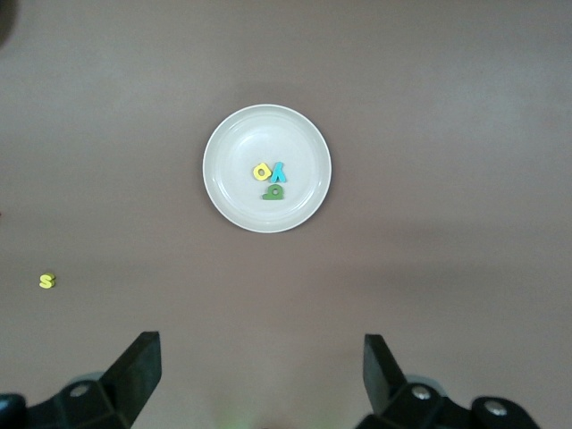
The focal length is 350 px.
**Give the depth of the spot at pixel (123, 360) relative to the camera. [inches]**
4.9 inches.

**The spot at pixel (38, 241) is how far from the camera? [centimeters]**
58.1 centimeters.

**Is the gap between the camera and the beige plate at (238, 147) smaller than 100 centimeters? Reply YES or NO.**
YES.

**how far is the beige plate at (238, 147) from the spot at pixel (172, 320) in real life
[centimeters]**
32.8 centimeters.

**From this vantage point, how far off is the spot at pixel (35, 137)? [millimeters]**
543 millimeters.

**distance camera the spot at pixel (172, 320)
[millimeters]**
613 millimeters.

